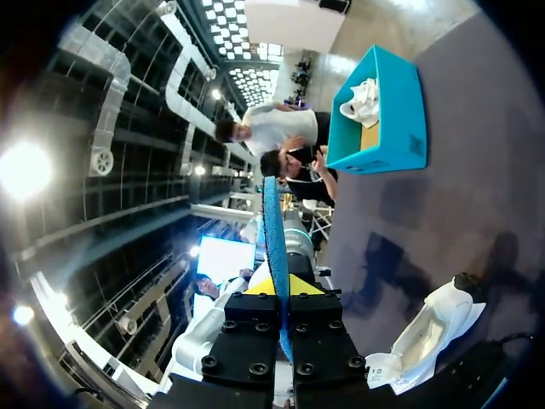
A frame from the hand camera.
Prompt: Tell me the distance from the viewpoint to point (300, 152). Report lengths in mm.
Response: 1408 millimetres

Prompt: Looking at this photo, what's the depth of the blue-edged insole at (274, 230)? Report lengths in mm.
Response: 94 millimetres

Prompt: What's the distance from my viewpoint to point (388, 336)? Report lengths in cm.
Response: 30 centimetres

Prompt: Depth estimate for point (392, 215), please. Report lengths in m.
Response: 0.42 metres

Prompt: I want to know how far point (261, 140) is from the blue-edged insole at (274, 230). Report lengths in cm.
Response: 142 centimetres

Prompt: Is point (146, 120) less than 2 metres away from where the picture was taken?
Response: no

